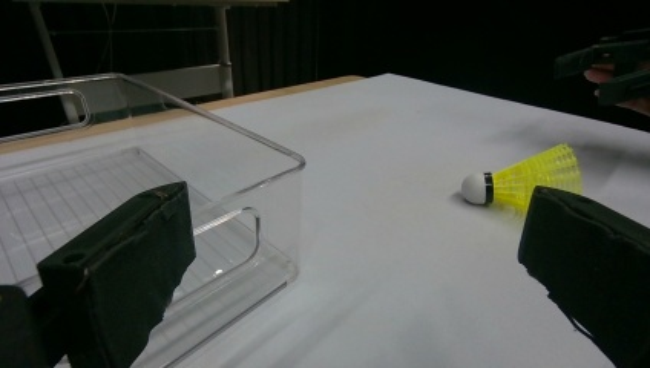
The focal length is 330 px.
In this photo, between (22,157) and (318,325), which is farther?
(22,157)

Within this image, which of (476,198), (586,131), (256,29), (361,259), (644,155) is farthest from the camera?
(256,29)

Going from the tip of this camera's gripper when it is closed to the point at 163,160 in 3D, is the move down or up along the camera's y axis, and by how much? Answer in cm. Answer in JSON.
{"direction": "up", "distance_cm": 3.0}

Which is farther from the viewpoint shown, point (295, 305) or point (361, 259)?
point (361, 259)

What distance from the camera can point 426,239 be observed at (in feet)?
0.81

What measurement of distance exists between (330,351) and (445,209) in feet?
0.55

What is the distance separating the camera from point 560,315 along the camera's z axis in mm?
196

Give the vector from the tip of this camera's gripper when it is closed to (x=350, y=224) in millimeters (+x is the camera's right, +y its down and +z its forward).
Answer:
(10, 24, 144)

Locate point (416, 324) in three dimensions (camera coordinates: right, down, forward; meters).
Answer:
(0.051, 0.078, 0.184)

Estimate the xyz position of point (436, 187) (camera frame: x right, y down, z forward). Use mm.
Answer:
(105, 3, 316)

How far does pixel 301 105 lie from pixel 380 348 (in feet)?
1.25

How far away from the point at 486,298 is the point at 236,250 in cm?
16.2

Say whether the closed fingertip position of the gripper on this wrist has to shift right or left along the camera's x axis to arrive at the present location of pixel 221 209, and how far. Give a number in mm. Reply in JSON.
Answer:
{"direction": "left", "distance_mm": 54}

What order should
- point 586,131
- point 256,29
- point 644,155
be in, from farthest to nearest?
point 256,29 → point 586,131 → point 644,155

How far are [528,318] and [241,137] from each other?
0.663 ft

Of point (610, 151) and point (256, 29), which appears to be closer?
point (610, 151)

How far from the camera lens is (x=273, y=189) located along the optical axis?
0.516ft

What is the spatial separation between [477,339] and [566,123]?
47.5cm

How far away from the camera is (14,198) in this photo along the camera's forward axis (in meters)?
0.26

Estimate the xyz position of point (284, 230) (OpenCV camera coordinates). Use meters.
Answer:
(-0.022, 0.025, 0.177)

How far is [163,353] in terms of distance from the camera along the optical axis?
0.15 m

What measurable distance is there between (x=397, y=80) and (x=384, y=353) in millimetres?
594

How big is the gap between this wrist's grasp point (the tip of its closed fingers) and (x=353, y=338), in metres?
0.10

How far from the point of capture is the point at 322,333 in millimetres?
175

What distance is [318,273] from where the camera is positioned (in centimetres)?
21.2

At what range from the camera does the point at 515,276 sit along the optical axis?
0.726 ft

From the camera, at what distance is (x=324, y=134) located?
0.40 metres
